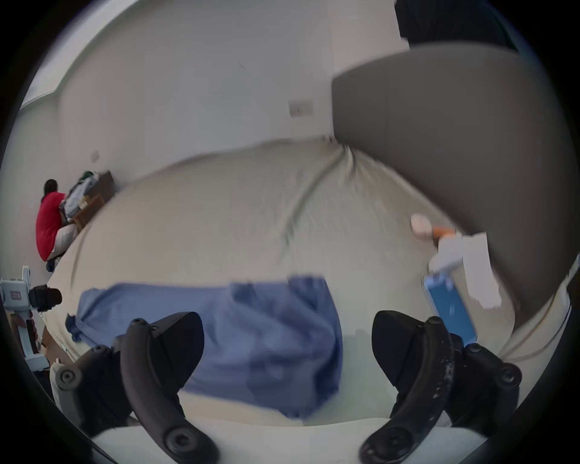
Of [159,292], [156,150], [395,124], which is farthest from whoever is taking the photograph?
[156,150]

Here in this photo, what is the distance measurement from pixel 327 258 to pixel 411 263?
17.3cm

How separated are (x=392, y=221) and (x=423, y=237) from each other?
9.0 centimetres

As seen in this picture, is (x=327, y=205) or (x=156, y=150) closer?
(x=327, y=205)

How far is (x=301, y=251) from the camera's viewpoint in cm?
33.7

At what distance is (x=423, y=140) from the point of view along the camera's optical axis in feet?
1.23

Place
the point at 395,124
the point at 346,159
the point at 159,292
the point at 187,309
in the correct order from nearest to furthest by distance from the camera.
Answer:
the point at 187,309 < the point at 159,292 < the point at 395,124 < the point at 346,159

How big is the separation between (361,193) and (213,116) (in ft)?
4.08

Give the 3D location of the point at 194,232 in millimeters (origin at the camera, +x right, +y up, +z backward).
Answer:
(-257, 0, -418)

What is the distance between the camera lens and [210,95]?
3.024 ft

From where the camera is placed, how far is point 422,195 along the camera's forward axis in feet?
1.48

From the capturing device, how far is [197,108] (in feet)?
3.18

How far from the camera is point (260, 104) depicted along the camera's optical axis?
1.04m

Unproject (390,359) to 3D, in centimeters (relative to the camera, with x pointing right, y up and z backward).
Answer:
(5.0, -6.3, -6.1)

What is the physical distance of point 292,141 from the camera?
1184 millimetres

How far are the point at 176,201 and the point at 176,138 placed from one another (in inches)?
37.25

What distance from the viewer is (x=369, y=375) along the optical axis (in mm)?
158

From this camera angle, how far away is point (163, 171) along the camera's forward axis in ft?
3.60

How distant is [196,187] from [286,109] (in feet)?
3.02

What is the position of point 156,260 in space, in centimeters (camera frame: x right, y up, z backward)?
(-33.7, -7.1, -34.4)

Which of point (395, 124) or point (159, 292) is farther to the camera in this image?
point (395, 124)

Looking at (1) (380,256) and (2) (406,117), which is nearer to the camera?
(1) (380,256)

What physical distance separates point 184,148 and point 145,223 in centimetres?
99.4
